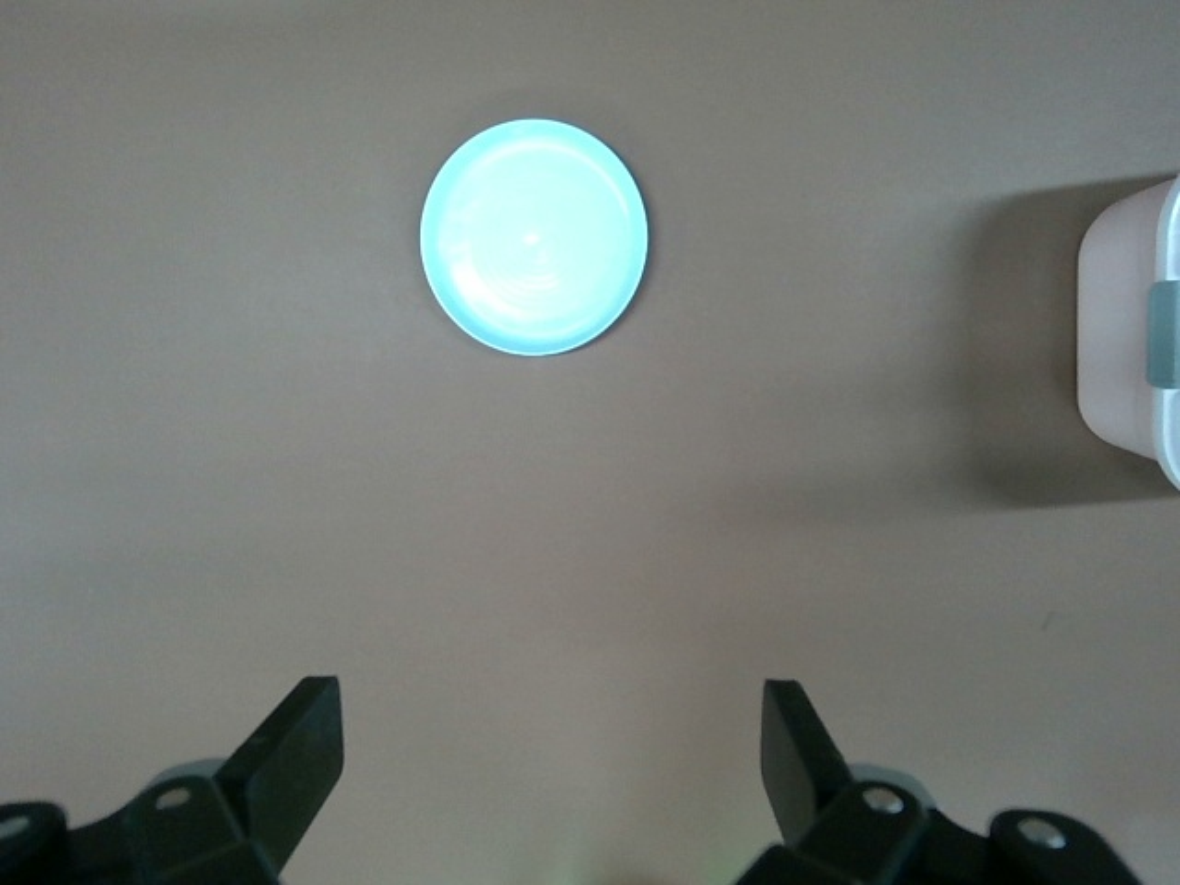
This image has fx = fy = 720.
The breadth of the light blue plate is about 18.4 centimeters.
